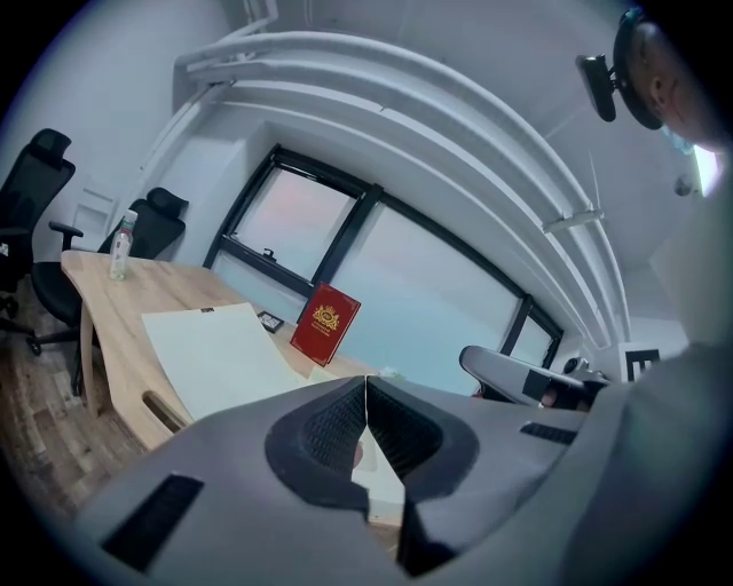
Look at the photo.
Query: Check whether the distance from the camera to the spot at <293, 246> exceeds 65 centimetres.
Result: Yep.
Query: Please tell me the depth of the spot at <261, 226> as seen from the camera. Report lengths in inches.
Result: 45.4
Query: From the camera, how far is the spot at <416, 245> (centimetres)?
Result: 126.5
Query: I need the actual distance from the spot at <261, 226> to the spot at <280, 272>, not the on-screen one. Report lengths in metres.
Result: 0.415
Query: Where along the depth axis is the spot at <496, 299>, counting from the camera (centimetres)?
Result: 133.8
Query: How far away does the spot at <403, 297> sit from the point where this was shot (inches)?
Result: 49.9
